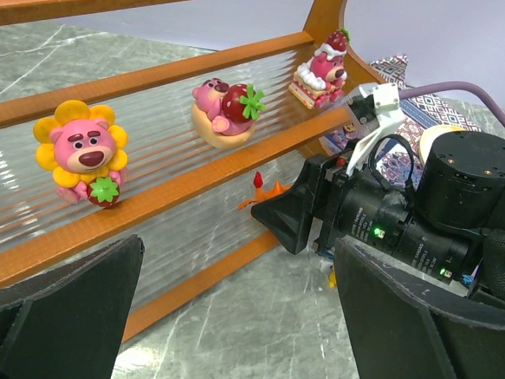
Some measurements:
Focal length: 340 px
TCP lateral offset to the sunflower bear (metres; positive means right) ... -0.100
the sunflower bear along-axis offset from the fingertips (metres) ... 0.081
